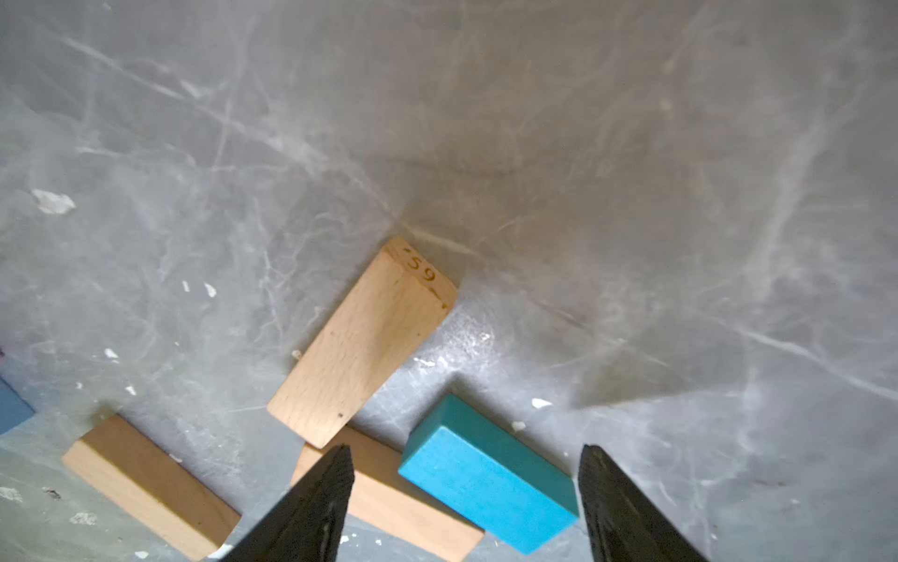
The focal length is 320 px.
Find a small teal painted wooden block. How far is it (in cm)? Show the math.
Location: (489, 474)
Endpoints: (416, 426), (562, 530)
Size in pixels = sqrt((562 - 416)^2 + (530 - 426)^2) = 179 px
True size ≈ 6.3 cm
Distance from the camera = focal length * true size / size in pixels = 320 * 6.3 / 179 = 11.3 cm
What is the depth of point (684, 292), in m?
0.090
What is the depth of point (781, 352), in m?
0.092
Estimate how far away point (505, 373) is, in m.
0.108
